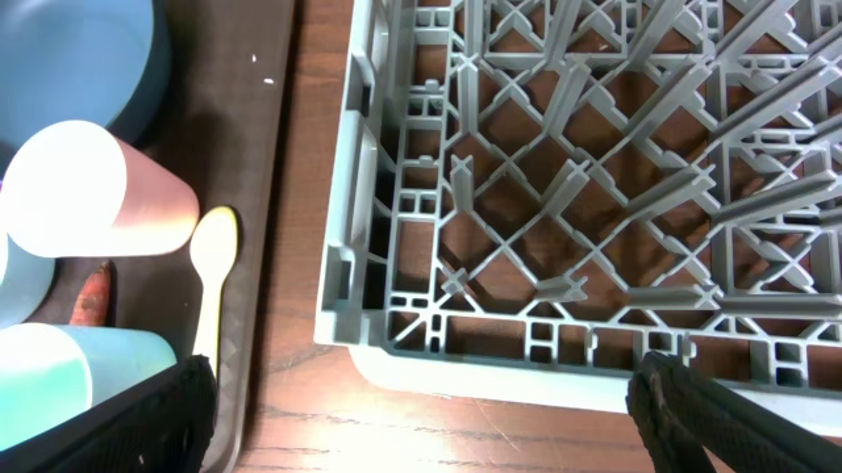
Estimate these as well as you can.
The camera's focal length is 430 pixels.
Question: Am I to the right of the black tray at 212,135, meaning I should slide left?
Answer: yes

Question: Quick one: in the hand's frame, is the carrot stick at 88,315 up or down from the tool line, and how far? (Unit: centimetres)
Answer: It's 9.8 cm down.

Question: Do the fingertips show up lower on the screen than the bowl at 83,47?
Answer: Yes.

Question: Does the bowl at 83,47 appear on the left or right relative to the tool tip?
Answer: Pretty sure it's left.

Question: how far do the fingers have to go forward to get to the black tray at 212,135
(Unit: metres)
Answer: Around 0.248 m to go.

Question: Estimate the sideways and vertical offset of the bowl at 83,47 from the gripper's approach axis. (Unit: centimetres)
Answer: It's 27.5 cm left and 6.7 cm up.

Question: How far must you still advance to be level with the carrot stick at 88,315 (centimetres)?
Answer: Approximately 16.5 cm.

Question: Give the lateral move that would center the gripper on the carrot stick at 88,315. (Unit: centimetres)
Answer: About 22.4 cm left.

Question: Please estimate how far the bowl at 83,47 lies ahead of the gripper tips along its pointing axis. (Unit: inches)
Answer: It's 12.0 in.

